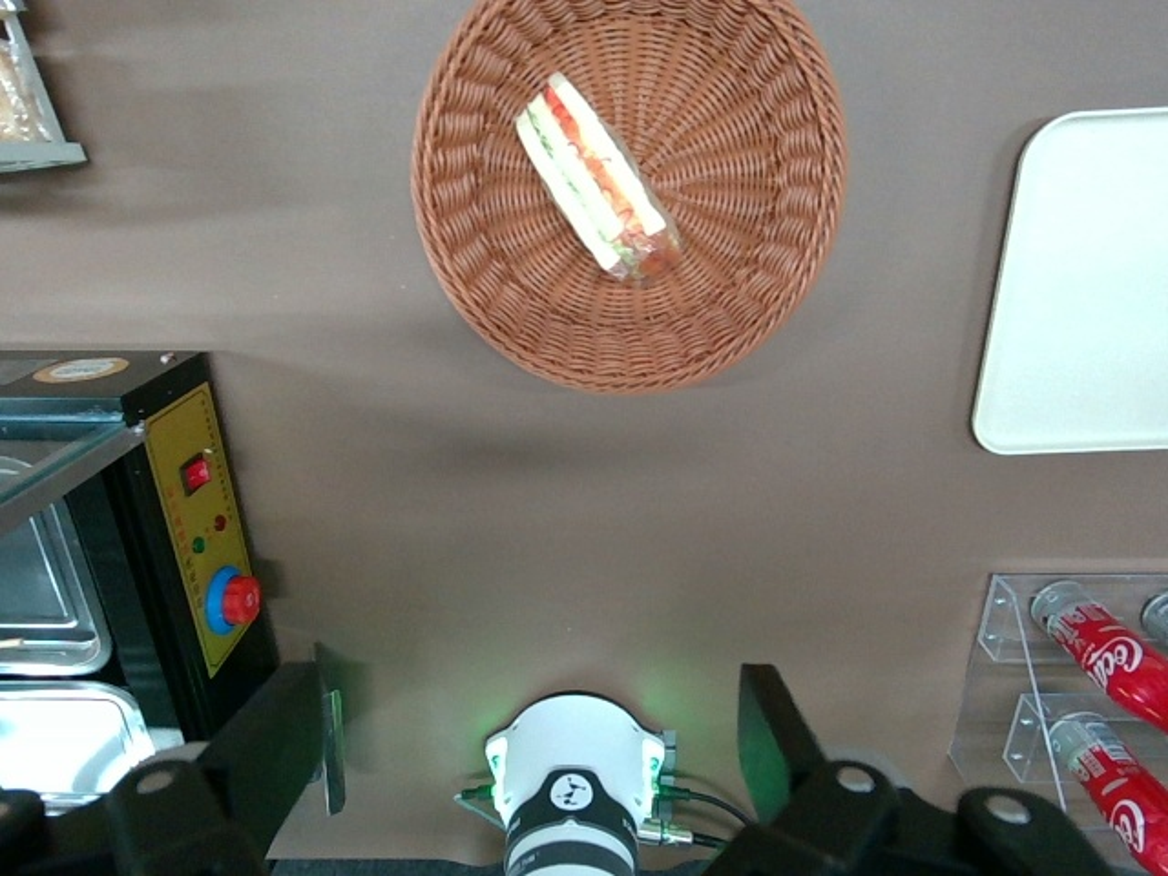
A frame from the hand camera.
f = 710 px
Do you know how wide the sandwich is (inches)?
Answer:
A grasp on the sandwich requires a jaw opening of about 2.1 inches.
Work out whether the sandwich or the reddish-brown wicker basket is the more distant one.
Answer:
Seen from the camera, of the sandwich and the reddish-brown wicker basket the further one is the reddish-brown wicker basket.
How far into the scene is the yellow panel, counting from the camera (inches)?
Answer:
The yellow panel sits 22.1 inches from the camera.
